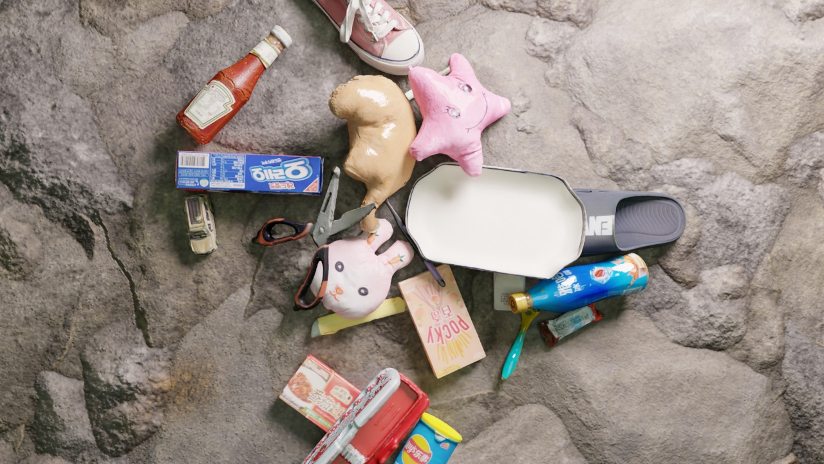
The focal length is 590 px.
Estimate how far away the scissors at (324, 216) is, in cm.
84.7
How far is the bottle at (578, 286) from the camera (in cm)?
90.1
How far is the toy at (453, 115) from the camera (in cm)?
87.2
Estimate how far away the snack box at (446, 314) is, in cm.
90.8
